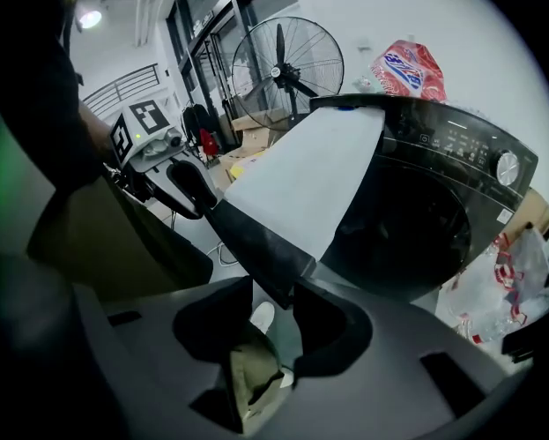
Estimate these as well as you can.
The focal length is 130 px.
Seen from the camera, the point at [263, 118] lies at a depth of 107.0cm.
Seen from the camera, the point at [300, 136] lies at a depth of 24.0cm.
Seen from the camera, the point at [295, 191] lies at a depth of 17.1cm.
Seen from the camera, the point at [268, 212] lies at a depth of 16.8cm.
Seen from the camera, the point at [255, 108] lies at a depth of 146.1cm.
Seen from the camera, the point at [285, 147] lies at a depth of 23.2cm.
